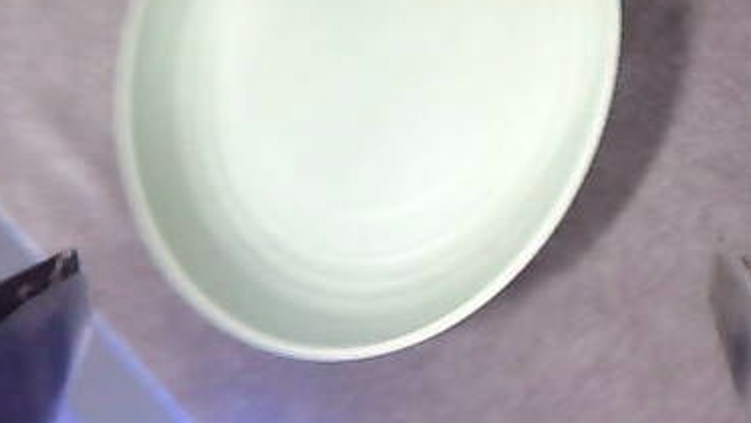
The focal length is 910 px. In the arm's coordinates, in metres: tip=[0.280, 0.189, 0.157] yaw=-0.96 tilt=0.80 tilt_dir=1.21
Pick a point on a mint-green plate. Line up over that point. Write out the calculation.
Mint-green plate: at (371, 43)
Where the gripper would land: (659, 314)
Offset right in the picture ≈ -0.095 m
Offset up in the picture ≈ 0.095 m
Picture right, in the arm's axes = (cos(yaw), sin(yaw)) = (cos(-0.96), sin(-0.96)) = (0.574, -0.819)
Picture up, in the arm's axes = (-sin(yaw), cos(yaw)) = (0.819, 0.574)
Move = offset right · picture right + offset up · picture up = -0.095 · (0.574, -0.819) + 0.095 · (0.819, 0.574) = (0.023, 0.132) m
New position = tip + move = (0.280, 0.189) + (0.023, 0.132) = (0.303, 0.321) m
Length of the move = √(0.023² + 0.132²) = 0.134 m
Lined up already (within 0.02 m)? 0.134 ≥ 0.02, so no
